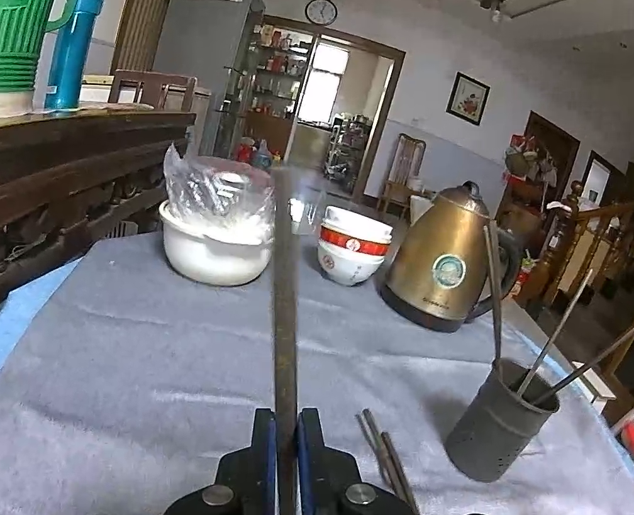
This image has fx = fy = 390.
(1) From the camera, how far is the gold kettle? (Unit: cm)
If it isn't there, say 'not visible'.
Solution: 55.7 cm
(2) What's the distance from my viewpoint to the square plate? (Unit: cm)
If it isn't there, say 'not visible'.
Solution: not visible
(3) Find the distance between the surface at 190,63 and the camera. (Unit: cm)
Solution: 252.8 cm
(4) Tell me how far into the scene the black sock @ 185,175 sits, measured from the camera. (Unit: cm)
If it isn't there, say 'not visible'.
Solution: not visible
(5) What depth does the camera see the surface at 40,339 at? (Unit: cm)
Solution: 29.9 cm
